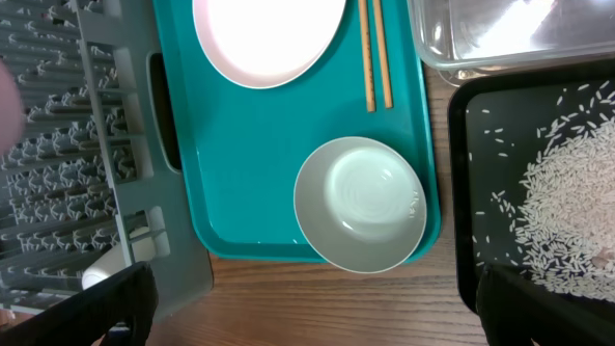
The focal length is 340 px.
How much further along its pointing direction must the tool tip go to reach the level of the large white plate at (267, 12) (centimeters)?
Estimated 31.5 centimeters.
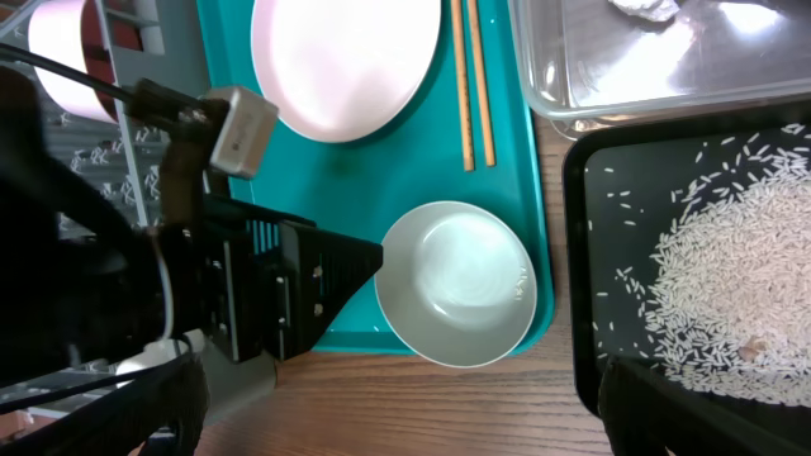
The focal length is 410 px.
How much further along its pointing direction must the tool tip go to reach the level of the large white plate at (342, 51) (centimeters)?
Estimated 31.4 centimeters.
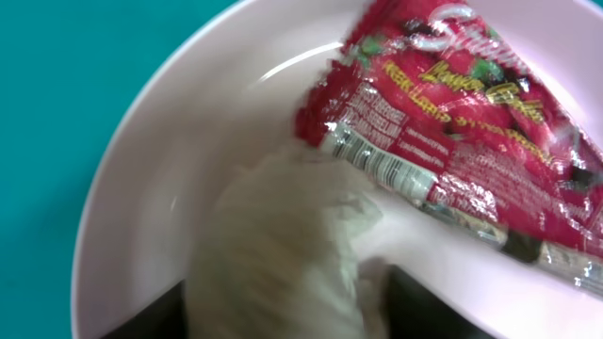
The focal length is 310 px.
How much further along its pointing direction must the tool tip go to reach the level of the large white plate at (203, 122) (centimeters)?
Estimated 1.9 centimeters.
